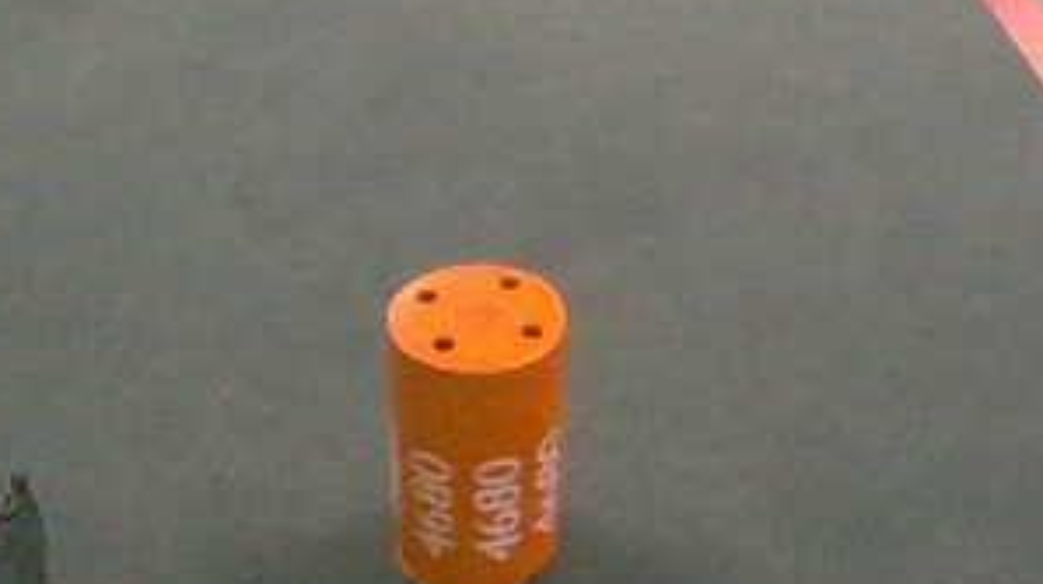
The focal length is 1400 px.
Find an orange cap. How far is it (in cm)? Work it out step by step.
Position in the image: (477, 438)
Opposite edges: (393, 433), (561, 433)
Span in pixels = 561 − 393 = 168 px
True span ≈ 4.2 cm
Depth = focal length × true span / span in pixels = 1400 × 4.2 / 168 = 35.0 cm
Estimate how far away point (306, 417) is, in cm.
43.7
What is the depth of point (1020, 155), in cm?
60.3
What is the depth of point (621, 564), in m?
0.385
